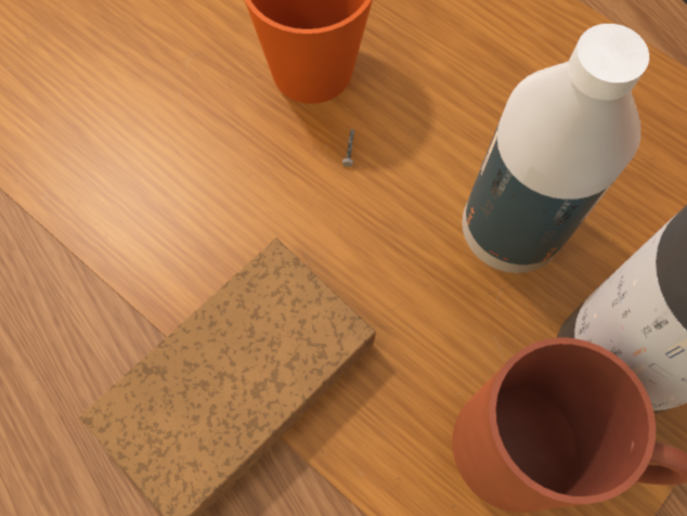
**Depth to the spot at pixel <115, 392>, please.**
Maybe 0.409 meters.

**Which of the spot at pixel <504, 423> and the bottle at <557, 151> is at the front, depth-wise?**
Pretty sure it's the bottle at <557, 151>.

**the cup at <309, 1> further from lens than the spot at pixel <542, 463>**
Yes.

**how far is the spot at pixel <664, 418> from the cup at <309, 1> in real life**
About 0.352 meters.

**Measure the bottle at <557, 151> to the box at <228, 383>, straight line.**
0.215 meters or so.

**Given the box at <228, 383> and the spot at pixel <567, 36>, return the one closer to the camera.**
It looks like the box at <228, 383> is nearer.

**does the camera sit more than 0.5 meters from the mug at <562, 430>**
No.

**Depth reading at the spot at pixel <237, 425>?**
Maybe 0.404 meters.

